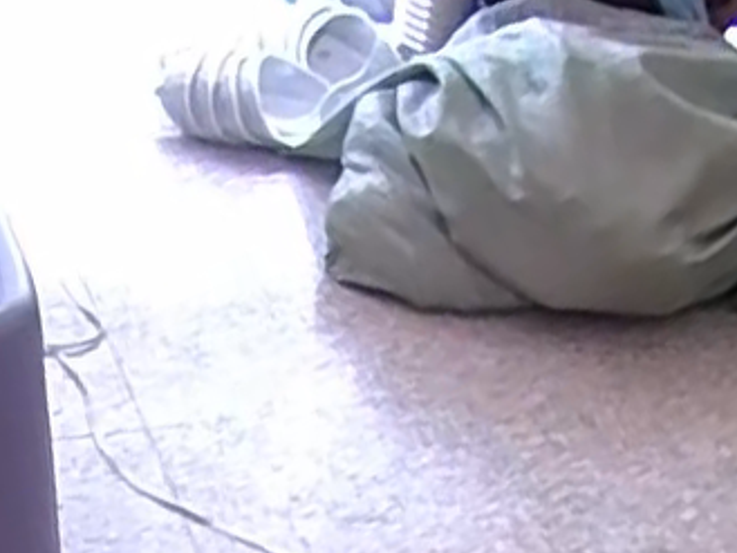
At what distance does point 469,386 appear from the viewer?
159.0cm

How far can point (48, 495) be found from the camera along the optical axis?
49.43 inches

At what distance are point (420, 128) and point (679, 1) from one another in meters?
0.723

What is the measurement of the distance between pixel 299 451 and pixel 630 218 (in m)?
0.526

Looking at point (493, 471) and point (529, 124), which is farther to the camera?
point (529, 124)

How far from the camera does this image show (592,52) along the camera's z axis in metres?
1.770

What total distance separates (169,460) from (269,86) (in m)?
0.858

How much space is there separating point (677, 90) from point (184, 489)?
88.4 centimetres

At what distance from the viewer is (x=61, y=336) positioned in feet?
4.965

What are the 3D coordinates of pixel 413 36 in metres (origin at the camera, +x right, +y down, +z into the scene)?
(0.080, -0.429, 2.389)

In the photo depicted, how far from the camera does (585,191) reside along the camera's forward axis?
1.702 metres

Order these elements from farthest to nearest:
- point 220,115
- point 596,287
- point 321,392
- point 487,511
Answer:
point 220,115, point 596,287, point 321,392, point 487,511

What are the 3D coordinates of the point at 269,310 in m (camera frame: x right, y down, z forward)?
(-0.123, 0.042, 1.663)

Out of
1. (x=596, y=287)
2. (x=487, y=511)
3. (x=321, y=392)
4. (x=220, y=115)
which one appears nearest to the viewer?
(x=487, y=511)

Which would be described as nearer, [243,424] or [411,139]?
[243,424]

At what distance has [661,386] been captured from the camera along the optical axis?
5.473 ft

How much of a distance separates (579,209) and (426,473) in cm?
44.5

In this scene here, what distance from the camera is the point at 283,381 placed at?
153.3cm

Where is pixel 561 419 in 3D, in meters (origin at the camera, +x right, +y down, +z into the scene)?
(0.221, 0.165, 1.559)

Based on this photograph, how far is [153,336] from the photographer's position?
1.574 meters

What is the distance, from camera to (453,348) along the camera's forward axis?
5.494 feet

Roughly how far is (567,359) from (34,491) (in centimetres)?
73.5
